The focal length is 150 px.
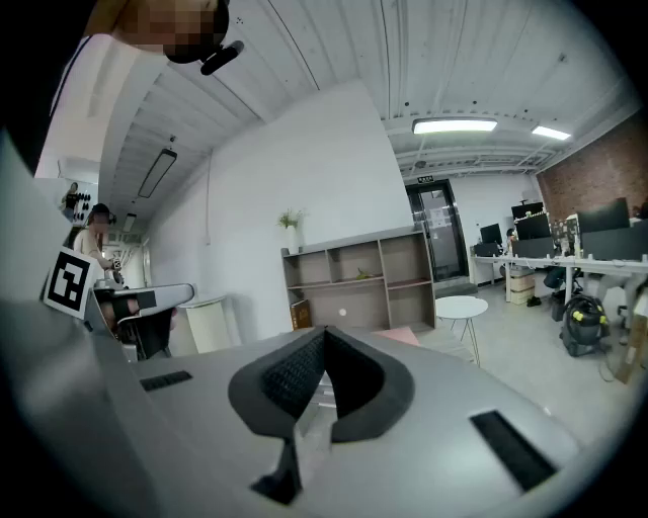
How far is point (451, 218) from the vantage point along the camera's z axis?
2871 mm

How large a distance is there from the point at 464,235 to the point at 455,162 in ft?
5.145

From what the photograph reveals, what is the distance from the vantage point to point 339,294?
998mm

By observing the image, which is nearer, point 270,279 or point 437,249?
point 270,279

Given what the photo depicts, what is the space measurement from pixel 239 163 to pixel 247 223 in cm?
70.9

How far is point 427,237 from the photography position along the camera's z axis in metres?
3.068

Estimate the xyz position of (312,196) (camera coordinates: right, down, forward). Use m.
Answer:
(-0.114, -0.417, 1.072)

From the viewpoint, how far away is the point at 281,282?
114.7 cm

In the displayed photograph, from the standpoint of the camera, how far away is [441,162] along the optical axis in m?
2.367

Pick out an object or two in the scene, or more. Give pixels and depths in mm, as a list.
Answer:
- small round white table (461,303): 993 mm
- pink folder (405,335): 626 mm

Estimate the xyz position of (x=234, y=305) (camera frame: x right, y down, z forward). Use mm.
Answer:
(-922, 507, 1325)

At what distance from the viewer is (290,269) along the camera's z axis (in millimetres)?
1035

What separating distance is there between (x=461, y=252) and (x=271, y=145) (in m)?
3.993

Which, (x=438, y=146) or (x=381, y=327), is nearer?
(x=381, y=327)

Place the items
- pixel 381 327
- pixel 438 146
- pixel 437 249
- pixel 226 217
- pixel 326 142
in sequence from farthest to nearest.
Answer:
pixel 437 249 > pixel 438 146 > pixel 226 217 > pixel 326 142 > pixel 381 327

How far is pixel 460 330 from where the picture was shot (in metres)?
1.058

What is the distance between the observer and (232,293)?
1.331 m

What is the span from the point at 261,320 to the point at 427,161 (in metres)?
3.628
